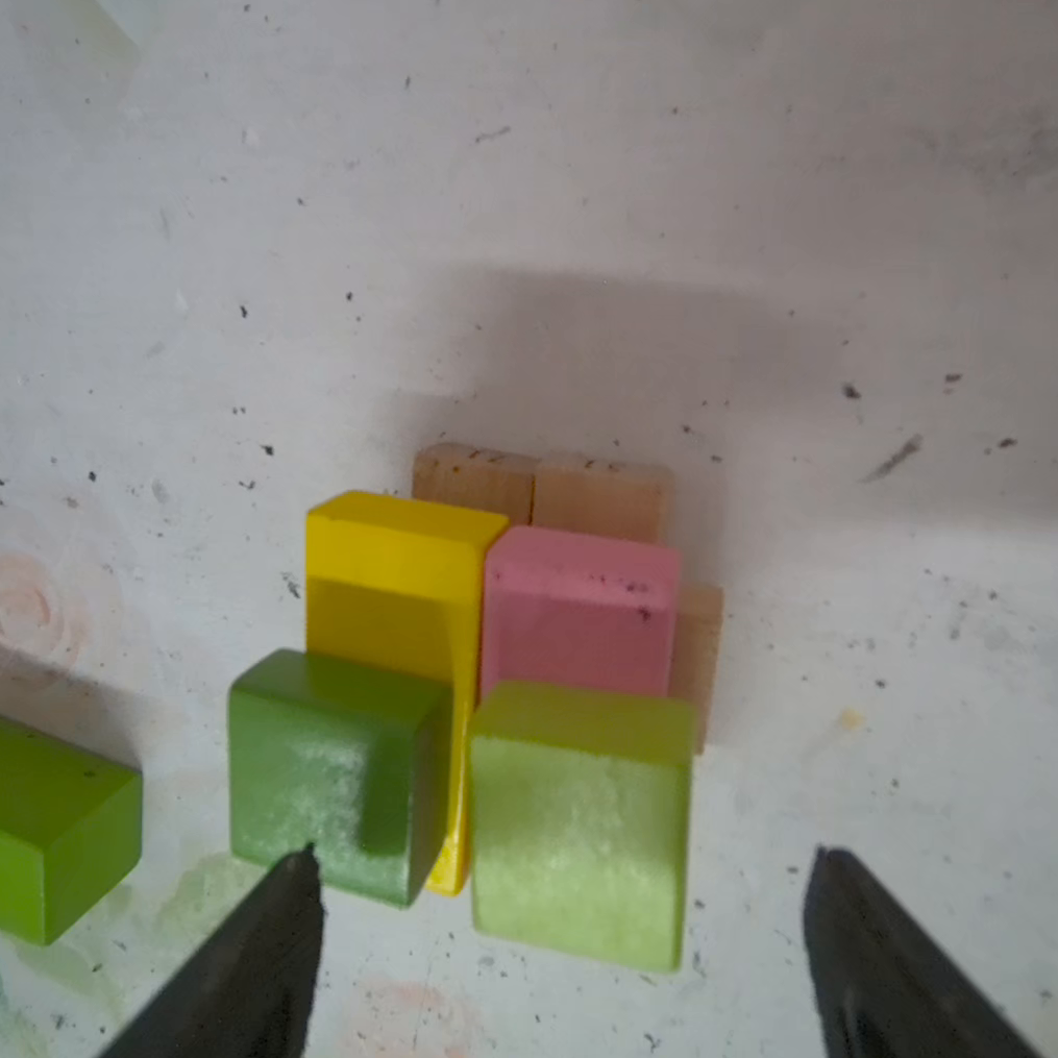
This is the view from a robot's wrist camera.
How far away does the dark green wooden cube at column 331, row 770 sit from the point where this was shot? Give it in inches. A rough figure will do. ~4in
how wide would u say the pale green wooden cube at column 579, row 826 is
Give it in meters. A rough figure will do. ~0.03m
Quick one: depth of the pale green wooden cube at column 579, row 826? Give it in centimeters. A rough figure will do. ~9cm
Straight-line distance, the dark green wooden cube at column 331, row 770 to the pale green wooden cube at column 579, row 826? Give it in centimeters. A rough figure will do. ~4cm
